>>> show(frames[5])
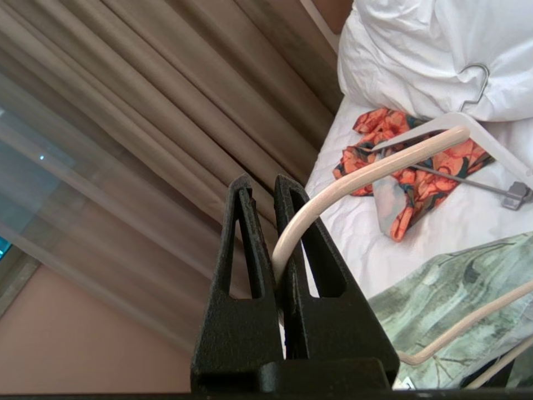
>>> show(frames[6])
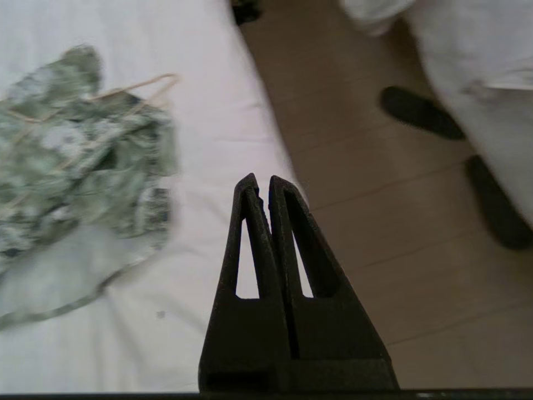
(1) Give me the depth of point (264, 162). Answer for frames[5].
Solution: 5.6 feet
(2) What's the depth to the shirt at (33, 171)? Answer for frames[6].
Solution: 1.5 feet
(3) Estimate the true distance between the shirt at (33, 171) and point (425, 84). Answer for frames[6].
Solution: 4.0 feet
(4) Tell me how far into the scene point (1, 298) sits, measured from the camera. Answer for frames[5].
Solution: 3.9 feet
